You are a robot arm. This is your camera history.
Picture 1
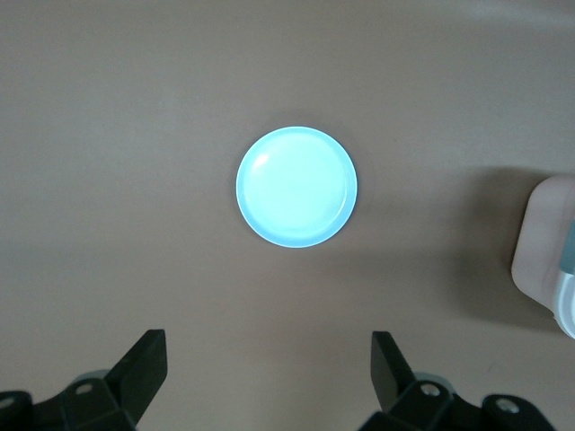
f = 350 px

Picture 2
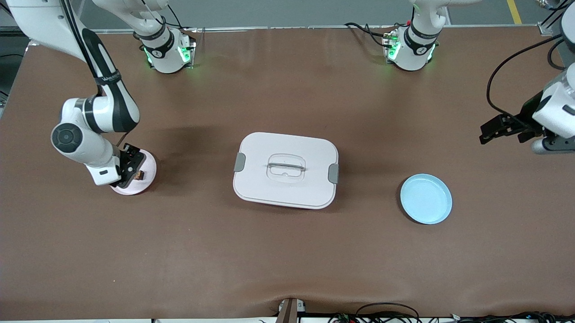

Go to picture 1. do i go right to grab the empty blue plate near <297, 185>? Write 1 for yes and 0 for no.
1

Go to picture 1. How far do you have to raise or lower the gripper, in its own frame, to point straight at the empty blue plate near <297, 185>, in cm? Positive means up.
8.1

